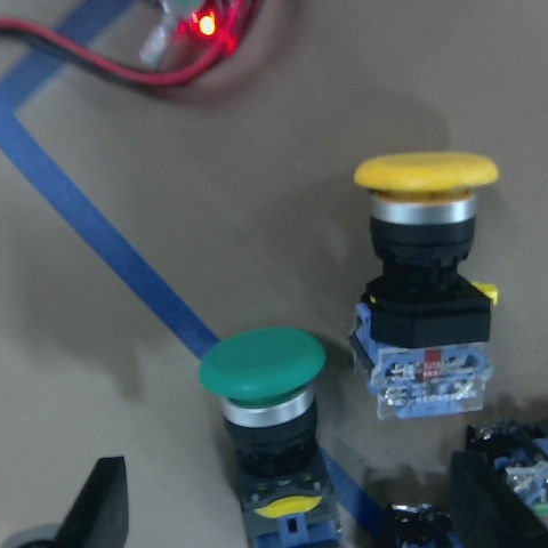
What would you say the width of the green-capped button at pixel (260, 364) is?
Approx. 3.6 centimetres.
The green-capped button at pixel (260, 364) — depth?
Approx. 15.0 centimetres.
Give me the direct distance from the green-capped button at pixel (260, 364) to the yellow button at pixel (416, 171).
Approx. 6.6 centimetres.
